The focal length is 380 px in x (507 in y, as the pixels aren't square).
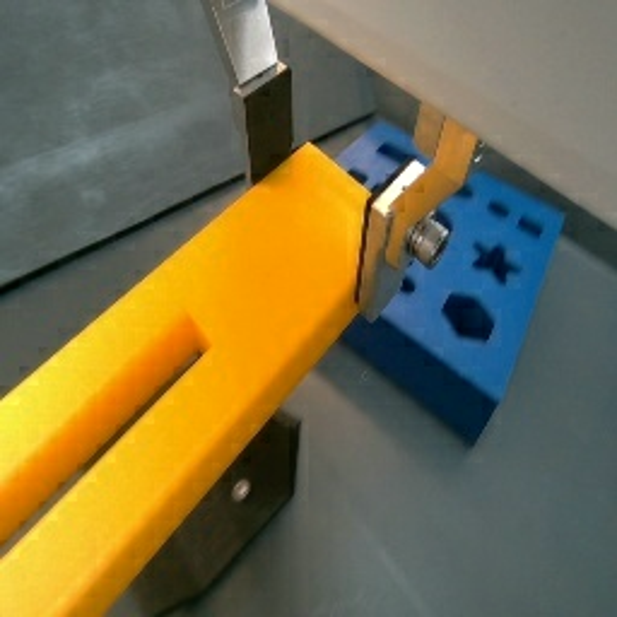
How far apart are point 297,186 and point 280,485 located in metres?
0.18

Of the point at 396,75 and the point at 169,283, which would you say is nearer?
the point at 396,75

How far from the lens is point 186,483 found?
0.10 meters

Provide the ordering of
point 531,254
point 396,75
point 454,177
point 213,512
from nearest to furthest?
point 396,75, point 454,177, point 213,512, point 531,254

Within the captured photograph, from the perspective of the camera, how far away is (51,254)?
36.8cm

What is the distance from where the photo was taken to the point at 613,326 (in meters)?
0.38

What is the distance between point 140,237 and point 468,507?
36.9 centimetres

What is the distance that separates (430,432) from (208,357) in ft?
0.80

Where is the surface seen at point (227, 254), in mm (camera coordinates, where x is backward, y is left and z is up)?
(-128, 25, 14)

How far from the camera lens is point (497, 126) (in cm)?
6.1

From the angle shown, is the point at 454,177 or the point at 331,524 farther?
the point at 331,524

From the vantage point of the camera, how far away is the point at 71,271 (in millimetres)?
376

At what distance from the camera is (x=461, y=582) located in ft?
0.81

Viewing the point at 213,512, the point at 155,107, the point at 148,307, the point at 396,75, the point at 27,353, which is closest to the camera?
the point at 396,75

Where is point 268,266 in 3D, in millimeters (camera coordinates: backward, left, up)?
(-126, 11, 11)

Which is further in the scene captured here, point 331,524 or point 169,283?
point 331,524

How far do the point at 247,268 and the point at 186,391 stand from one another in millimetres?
36

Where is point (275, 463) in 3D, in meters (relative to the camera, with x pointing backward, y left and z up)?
(-0.264, 0.018, -0.082)

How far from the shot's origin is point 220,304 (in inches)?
4.69

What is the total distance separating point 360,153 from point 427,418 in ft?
0.80

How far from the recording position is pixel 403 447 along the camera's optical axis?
297 millimetres

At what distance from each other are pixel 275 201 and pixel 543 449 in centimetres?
28.9

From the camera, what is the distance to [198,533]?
0.25 meters
